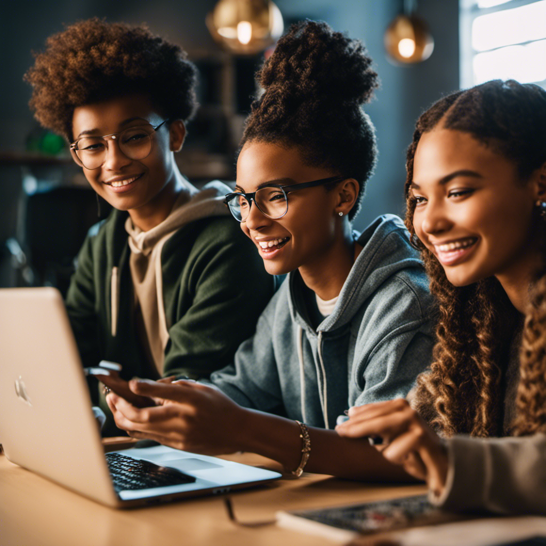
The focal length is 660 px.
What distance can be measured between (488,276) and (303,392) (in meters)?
0.49

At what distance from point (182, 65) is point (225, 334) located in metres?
0.75

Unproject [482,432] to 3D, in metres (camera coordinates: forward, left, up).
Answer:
(0.98, -0.31, -0.24)

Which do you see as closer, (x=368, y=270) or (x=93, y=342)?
(x=368, y=270)

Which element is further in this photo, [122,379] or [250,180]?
[250,180]

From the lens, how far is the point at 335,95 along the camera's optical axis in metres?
1.31

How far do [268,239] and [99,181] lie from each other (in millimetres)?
602

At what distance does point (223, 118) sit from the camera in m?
4.88

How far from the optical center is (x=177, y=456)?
44.4 inches

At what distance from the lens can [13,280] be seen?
434 cm

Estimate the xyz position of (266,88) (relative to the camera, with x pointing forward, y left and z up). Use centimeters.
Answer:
(135, 1, 38)

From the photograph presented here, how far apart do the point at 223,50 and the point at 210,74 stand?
206mm

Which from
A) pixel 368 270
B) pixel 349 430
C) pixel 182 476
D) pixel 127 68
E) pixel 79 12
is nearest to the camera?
pixel 349 430

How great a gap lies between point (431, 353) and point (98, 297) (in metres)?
1.03

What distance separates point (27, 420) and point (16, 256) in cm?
331

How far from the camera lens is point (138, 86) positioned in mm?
1643

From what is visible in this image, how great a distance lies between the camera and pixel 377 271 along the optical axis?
1225 mm

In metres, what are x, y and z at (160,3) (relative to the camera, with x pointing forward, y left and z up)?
(5.14, 0.88, 2.10)

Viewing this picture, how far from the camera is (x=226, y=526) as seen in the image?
2.50 ft

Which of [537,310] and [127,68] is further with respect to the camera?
[127,68]

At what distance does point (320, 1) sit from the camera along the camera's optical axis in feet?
17.6

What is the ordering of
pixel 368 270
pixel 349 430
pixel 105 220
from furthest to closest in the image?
pixel 105 220, pixel 368 270, pixel 349 430

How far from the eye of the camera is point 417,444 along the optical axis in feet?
2.44
